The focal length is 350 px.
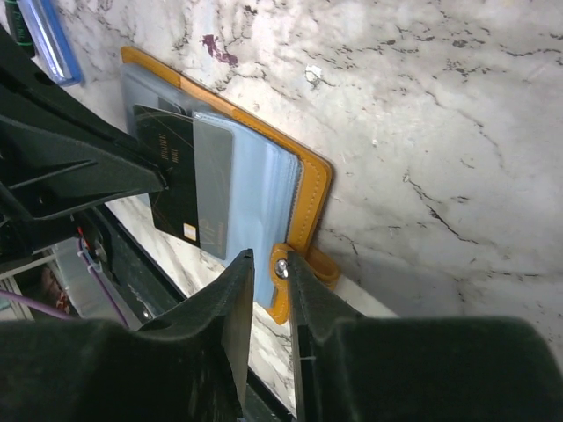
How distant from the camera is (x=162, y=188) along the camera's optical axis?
0.616ft

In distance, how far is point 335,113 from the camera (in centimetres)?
12.3

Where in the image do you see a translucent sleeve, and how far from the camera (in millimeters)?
[213,185], 178 millimeters

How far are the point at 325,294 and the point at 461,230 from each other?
0.048m

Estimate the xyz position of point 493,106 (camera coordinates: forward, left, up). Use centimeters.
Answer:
(8.8, -5.4, 2.7)

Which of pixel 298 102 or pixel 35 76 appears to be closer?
pixel 298 102

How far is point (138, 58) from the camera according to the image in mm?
198

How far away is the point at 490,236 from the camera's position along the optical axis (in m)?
0.100

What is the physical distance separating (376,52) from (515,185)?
55 mm

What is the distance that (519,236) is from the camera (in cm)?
9.5

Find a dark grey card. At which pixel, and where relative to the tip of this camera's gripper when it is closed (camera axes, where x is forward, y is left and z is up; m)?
(168, 168), offset (0.037, 0.057, 0.044)

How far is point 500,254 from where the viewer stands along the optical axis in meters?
0.100

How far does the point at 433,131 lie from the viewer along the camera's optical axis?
0.101 m

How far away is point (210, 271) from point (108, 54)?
16.4 cm

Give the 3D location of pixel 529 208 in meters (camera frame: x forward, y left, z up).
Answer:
(0.091, -0.065, 0.001)

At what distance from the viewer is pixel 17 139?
0.567 ft

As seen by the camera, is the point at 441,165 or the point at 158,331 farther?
the point at 441,165

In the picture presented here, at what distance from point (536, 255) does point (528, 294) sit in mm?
13

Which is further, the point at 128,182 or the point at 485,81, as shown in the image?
the point at 128,182
